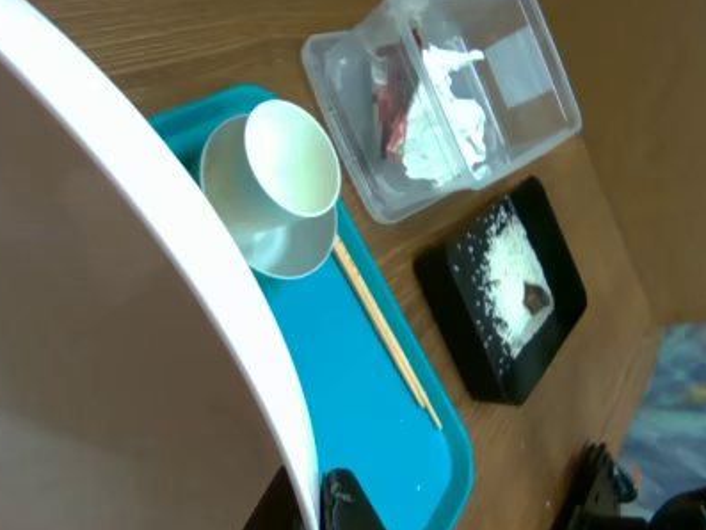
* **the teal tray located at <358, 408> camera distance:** 47.8 cm.
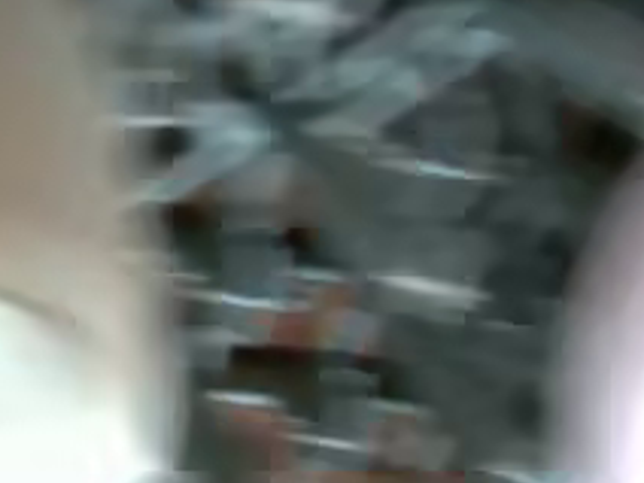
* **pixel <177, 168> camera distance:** 22.4 cm.
